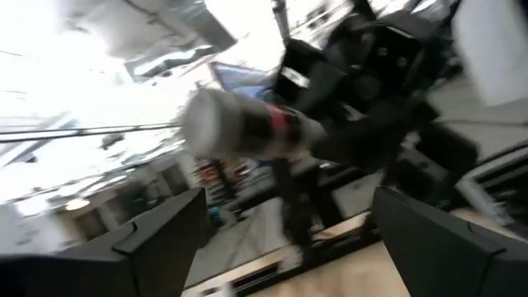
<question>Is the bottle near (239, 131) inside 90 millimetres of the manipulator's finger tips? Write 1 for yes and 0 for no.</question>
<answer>1</answer>
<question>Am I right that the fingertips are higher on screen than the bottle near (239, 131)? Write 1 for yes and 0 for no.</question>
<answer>0</answer>
